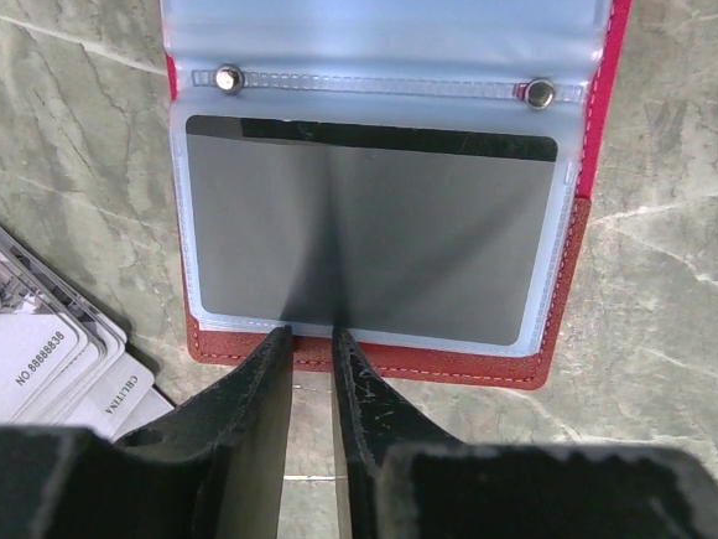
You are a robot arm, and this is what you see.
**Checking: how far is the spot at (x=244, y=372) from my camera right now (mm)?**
105 millimeters

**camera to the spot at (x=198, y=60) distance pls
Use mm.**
123 millimeters

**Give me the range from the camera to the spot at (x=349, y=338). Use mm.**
131 millimeters

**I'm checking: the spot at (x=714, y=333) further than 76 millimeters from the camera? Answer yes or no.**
Yes

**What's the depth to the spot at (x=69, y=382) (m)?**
0.16 meters

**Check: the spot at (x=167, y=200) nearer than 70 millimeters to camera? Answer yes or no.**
No

